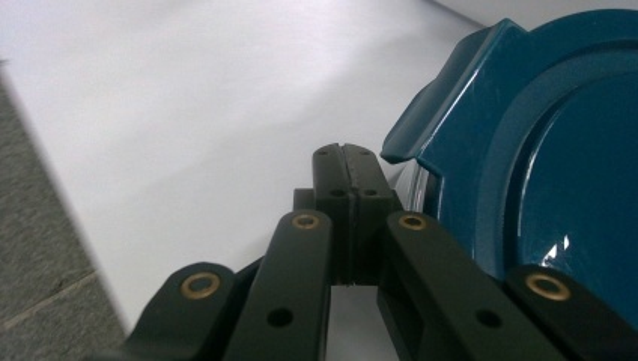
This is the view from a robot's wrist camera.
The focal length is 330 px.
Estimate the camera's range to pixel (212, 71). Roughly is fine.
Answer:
About 14 cm from the camera.
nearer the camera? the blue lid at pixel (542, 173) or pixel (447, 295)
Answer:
It looks like pixel (447, 295) is nearer.
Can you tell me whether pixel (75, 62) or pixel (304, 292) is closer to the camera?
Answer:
It's pixel (304, 292).
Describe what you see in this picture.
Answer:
My black gripper, with its fingertips closed, is over a white surface beside a glossy teal plastic lid, with a grey floor visible at the left.
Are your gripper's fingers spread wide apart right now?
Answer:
No, the fingertips are closed together.
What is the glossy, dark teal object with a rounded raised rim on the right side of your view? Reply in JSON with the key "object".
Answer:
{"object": "plastic lid"}
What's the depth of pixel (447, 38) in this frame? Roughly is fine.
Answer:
Pixel (447, 38) sits about 17 cm away.
